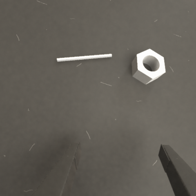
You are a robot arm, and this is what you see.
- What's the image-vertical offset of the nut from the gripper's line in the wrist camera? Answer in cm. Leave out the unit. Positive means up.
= 6.3
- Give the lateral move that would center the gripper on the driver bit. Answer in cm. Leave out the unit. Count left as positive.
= 4.6
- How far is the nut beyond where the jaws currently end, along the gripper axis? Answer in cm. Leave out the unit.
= 10.1
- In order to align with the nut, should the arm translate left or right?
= right
